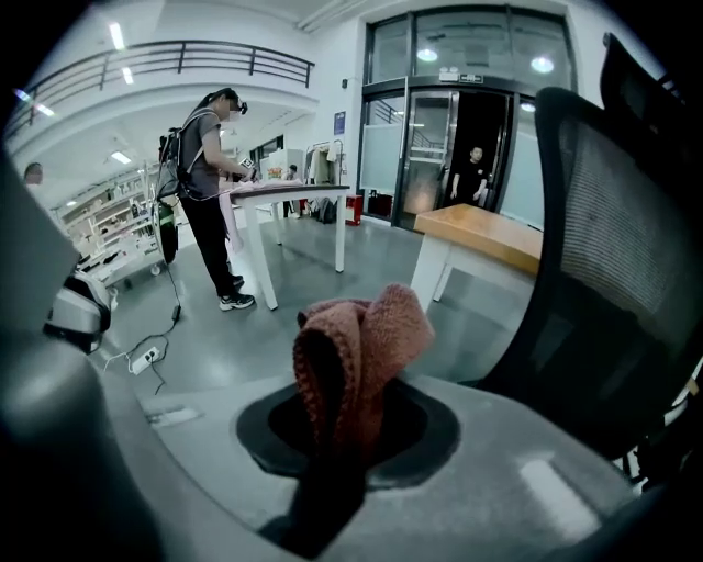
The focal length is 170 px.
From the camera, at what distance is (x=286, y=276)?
4.753 ft

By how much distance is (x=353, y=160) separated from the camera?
2.714 m

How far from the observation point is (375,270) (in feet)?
5.247

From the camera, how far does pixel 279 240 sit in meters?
2.072

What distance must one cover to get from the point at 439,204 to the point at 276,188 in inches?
99.23

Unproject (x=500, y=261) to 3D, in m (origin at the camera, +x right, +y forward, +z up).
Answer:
(0.216, 0.196, 0.032)

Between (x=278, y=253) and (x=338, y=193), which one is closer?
(x=338, y=193)

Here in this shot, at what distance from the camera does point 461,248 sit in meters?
0.235

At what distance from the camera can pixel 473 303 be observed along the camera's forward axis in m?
1.236

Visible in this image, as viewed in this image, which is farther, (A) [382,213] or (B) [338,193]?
(A) [382,213]

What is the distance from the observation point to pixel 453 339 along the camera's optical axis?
3.052ft

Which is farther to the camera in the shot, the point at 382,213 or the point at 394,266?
the point at 382,213

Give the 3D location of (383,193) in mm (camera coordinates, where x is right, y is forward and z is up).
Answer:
(605, 2981, 1744)

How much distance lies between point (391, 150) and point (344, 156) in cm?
85.6

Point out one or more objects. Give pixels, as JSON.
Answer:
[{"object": "chair", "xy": [614, 253]}, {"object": "cloth", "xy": [358, 339]}]

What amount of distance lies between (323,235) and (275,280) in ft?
4.118

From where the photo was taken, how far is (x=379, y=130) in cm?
234.1

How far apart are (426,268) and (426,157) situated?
2898 mm
